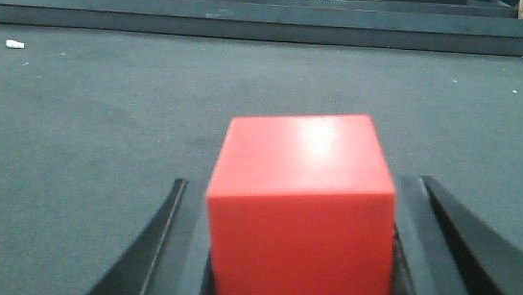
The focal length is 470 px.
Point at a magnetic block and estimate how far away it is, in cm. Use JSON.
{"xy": [299, 220], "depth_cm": 8.3}
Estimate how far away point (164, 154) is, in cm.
55.0
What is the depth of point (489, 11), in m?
1.29
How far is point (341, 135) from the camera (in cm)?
10.0
